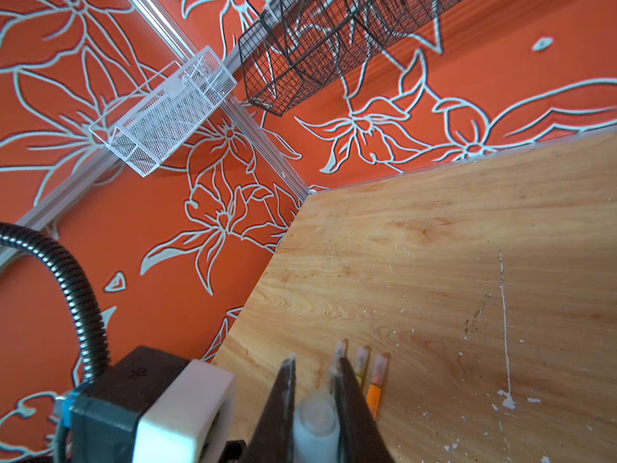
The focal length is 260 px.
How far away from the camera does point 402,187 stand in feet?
1.833

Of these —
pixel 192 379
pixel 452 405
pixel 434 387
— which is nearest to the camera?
pixel 192 379

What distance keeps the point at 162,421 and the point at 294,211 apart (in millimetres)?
792

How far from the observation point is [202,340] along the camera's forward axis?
25.96 inches

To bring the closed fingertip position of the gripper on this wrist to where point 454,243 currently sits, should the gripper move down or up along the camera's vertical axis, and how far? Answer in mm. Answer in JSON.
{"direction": "up", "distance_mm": 31}

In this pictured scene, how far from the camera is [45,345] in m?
0.483

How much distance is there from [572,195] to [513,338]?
20.1 cm

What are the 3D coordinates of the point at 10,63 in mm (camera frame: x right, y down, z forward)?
(-524, -277, 462)

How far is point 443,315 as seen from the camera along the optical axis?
1.129 ft

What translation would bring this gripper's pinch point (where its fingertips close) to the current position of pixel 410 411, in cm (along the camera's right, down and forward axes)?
(11.8, 14.8, 20.9)

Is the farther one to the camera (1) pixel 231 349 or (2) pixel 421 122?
(1) pixel 231 349

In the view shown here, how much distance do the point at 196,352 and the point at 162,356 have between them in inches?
24.64

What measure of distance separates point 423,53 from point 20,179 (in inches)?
28.52

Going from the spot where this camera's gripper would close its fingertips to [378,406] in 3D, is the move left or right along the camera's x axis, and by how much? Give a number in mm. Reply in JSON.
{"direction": "right", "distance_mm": 85}

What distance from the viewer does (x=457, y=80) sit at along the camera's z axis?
1.382 feet

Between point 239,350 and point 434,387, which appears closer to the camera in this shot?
point 434,387

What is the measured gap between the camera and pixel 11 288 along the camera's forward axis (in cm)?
45.7

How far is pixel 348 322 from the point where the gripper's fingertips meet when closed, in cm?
36.1

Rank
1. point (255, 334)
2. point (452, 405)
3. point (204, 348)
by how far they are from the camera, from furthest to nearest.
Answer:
point (204, 348)
point (255, 334)
point (452, 405)

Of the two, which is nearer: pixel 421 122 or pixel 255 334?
pixel 421 122

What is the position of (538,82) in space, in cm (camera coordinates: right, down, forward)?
(34.5, -20.8, 37.2)

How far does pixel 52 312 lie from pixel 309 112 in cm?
63.8

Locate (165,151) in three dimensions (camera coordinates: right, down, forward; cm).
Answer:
(-27.3, -14.3, 49.9)

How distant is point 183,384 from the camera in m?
0.098

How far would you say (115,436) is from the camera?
86 millimetres

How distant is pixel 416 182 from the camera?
0.541 metres

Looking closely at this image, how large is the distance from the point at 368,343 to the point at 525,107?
431mm
